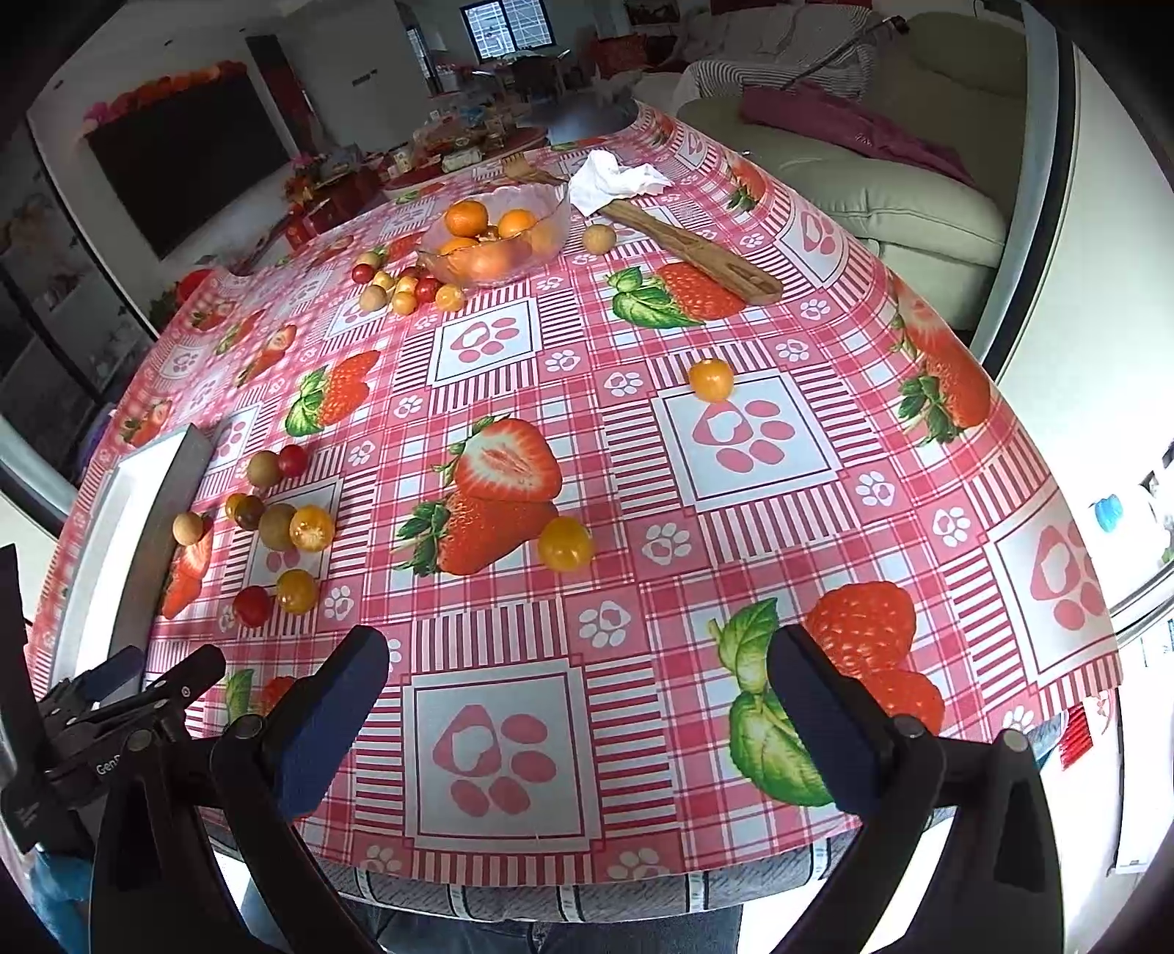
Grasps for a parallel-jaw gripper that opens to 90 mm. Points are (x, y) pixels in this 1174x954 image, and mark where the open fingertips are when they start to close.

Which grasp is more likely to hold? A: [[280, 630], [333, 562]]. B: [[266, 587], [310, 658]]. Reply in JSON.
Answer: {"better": "A", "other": "slips"}

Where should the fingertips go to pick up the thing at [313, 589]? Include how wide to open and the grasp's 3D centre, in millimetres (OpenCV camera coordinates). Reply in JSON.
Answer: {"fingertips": [[285, 564], [328, 636]], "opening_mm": 61, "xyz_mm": [-138, 49, 197]}

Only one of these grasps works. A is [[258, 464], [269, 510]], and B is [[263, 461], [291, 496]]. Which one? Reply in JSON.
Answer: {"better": "B", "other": "blocked"}

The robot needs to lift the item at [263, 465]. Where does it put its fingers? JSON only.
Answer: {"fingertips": [[279, 506], [284, 444]]}

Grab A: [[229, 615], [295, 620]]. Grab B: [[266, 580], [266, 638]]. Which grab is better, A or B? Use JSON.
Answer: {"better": "B", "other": "blocked"}

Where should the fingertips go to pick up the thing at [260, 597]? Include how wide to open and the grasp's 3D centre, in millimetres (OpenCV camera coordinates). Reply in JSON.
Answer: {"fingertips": [[247, 648], [275, 574]], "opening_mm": 46, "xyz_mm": [-173, 60, 199]}

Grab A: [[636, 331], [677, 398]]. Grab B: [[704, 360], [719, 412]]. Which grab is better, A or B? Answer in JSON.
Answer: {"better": "B", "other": "misses"}

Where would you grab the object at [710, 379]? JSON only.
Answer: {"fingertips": [[700, 347], [726, 428]]}

